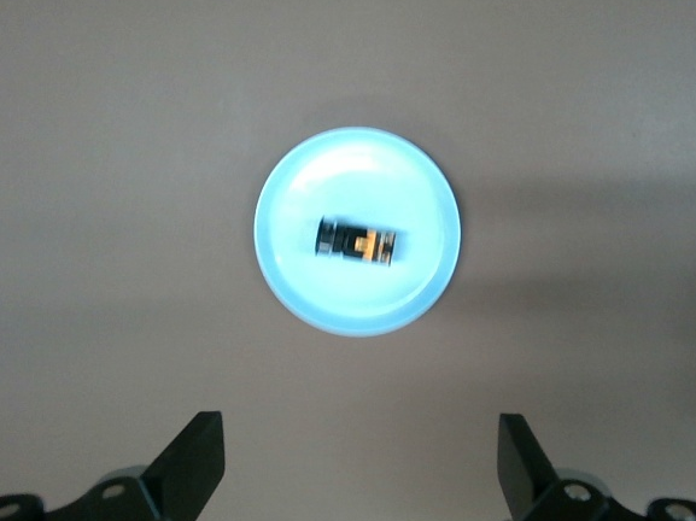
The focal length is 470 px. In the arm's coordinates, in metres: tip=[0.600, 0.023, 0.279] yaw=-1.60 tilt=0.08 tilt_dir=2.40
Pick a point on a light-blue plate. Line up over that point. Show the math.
Light-blue plate: at (366, 177)
Going straight down, the gripper lands at: (395, 283)
Error right in the image ≈ -0.024 m
Error up in the image ≈ 0.097 m
Image right, in the arm's axes = (cos(yaw), sin(yaw)) = (cos(-1.60), sin(-1.60)) = (-0.029, -1.000)
Image up, in the arm's axes = (-sin(yaw), cos(yaw)) = (1.000, -0.029)
Move = error right × image right + error up × image up = -0.024 × (-0.029, -1.000) + 0.097 × (1.000, -0.029) = (0.098, 0.021) m
New position = tip + move = (0.600, 0.023) + (0.098, 0.021) = (0.698, 0.044) m
Distance to move = √(0.098² + 0.021²) = 0.100 m
Already lined up (within 0.02 m)? 0.100 ≥ 0.02, so no
